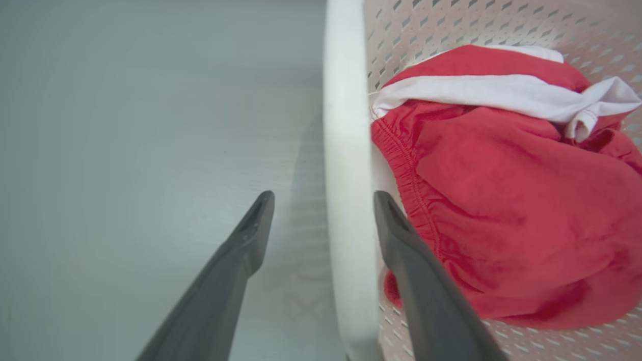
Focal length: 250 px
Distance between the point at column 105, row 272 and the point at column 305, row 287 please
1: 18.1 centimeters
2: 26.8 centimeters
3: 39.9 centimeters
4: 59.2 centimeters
1
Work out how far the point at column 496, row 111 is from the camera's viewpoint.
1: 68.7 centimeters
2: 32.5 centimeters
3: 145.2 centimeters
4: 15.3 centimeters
4
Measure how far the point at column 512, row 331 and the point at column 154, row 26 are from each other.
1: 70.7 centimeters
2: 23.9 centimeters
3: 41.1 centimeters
3
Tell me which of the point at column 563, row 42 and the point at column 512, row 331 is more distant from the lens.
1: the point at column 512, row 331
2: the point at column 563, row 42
2
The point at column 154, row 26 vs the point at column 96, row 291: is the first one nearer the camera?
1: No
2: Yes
1
